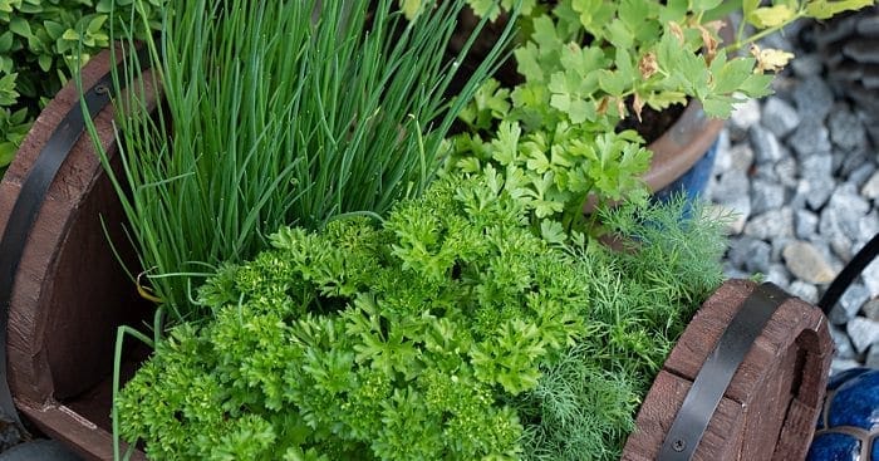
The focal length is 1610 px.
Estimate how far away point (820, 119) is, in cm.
148.9
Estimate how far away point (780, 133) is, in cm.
148.1
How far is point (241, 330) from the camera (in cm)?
91.8
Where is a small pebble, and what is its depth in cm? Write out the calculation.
Location: (808, 263)
Edges: (786, 248), (831, 280)
Apparent size = √((831 − 786)² + (280 − 248)²) = 55 px
Physical size ≈ 4.8 cm
Distance = focal length × physical size / apparent size = 1610 × 4.8 / 55 = 140.5 cm
